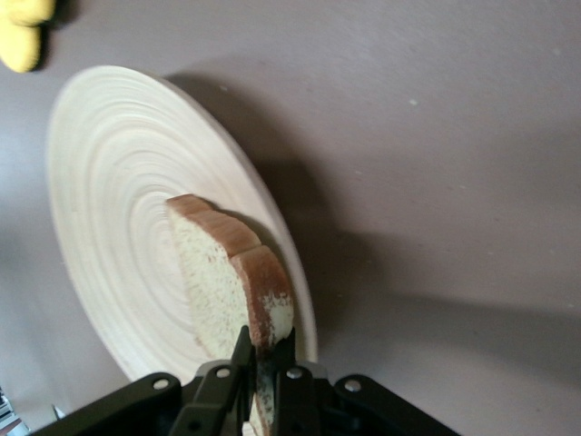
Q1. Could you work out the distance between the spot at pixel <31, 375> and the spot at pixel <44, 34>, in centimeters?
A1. 78.6 centimetres

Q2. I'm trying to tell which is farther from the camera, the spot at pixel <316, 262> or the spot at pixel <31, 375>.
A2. the spot at pixel <31, 375>

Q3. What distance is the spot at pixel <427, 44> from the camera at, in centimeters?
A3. 15.0 centimetres

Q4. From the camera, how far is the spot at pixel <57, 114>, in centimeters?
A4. 27.5 centimetres

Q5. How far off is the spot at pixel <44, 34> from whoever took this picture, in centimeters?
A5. 33.6 centimetres

